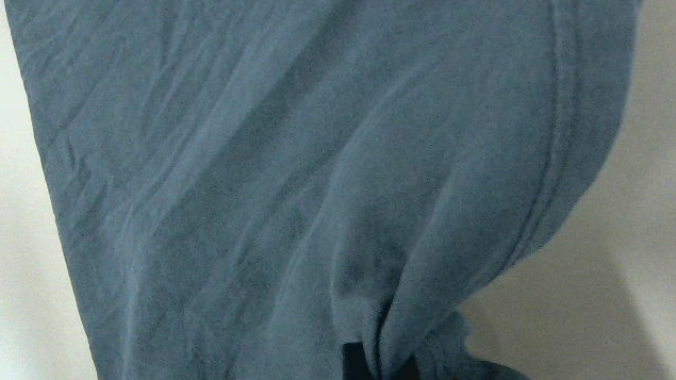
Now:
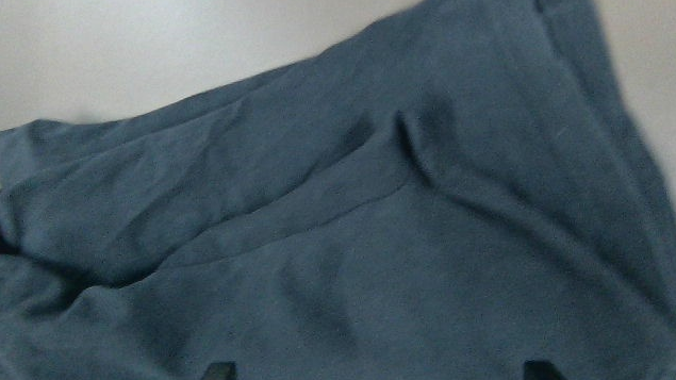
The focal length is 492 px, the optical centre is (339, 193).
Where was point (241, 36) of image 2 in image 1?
out of view
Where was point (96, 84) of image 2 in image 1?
out of view
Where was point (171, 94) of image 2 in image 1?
out of view
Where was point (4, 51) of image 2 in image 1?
out of view
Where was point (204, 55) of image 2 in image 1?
out of view
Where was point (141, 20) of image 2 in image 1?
out of view
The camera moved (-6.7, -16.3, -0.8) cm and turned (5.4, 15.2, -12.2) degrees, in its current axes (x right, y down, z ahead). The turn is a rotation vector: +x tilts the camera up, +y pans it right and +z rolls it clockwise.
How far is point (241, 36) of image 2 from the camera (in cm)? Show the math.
Match in image 1: out of view, so can't triangulate
Depth by eye: about 29.4 cm
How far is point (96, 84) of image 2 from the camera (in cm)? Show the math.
Match in image 1: out of view, so can't triangulate
Depth by eye: about 31.5 cm
